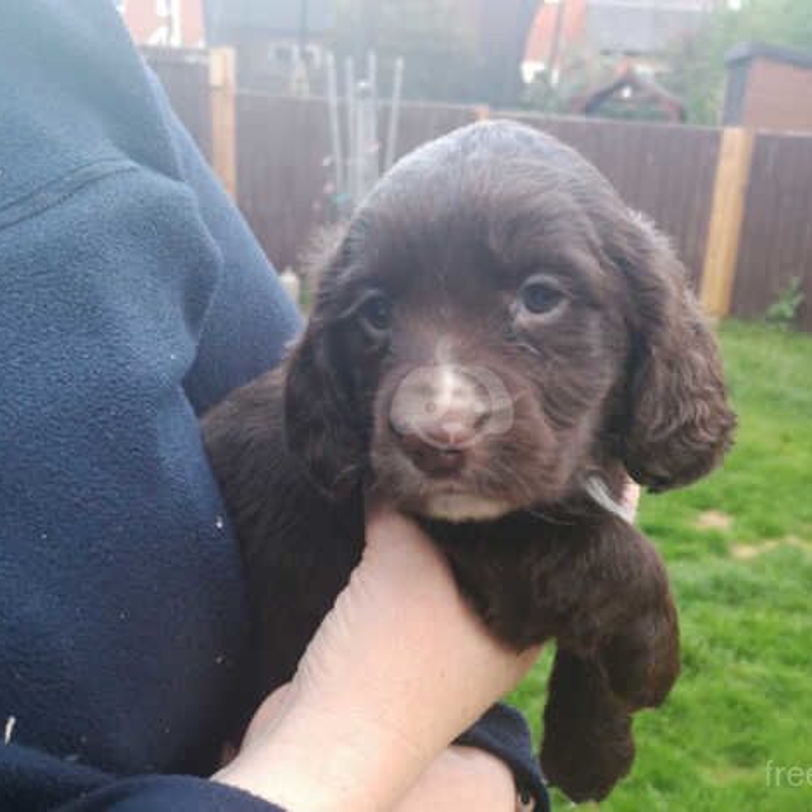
<question>Find the distance between the chocolate brown puppy at (489, 424) and the camera. Give it in centimetres.</question>
<answer>Roughly 47 cm from the viewpoint.</answer>
